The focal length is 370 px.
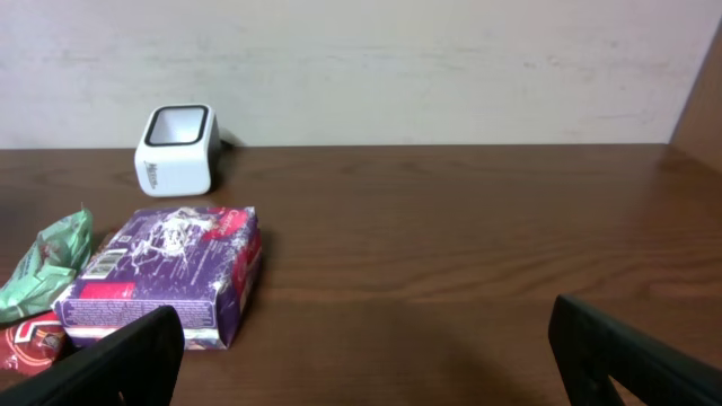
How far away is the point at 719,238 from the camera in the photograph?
1.302 feet

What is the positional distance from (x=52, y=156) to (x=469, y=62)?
2.218 ft

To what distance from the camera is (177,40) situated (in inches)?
20.77

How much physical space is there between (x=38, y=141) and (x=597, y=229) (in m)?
0.836

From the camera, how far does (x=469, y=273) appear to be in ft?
1.143

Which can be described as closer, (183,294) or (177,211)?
(183,294)

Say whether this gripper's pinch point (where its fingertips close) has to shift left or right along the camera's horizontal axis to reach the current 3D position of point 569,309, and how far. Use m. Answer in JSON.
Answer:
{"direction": "right", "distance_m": 0.051}

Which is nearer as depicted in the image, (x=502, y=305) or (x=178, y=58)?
(x=502, y=305)

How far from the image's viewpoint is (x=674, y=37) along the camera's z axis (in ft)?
1.788

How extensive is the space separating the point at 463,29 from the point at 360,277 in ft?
1.316

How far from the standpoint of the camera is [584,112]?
0.597m

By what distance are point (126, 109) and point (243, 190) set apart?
0.879 ft

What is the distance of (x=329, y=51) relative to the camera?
541 mm

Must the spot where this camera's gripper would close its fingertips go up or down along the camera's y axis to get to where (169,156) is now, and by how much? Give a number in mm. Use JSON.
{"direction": "up", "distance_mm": 90}

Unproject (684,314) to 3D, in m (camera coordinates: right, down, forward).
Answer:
(0.276, 0.095, 0.307)

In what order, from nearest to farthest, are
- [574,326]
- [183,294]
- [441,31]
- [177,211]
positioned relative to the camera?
[574,326], [183,294], [177,211], [441,31]

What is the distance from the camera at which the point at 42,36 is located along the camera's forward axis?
523 mm

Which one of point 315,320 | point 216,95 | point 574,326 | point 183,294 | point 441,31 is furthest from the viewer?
point 216,95

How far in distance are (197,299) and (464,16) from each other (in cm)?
50.3

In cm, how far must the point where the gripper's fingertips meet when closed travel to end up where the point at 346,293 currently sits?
23.8

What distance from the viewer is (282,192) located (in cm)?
48.4

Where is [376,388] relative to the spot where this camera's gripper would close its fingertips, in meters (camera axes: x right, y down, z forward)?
(0.013, 0.094, 0.156)

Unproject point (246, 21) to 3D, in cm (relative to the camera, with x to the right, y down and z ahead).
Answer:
(-15.8, -25.6, 51.8)

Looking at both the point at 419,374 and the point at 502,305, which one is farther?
the point at 502,305

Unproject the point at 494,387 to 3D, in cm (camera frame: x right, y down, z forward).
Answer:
(9.5, 12.8, 25.1)

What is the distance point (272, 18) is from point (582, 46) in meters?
0.462

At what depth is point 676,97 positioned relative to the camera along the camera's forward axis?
1.930ft
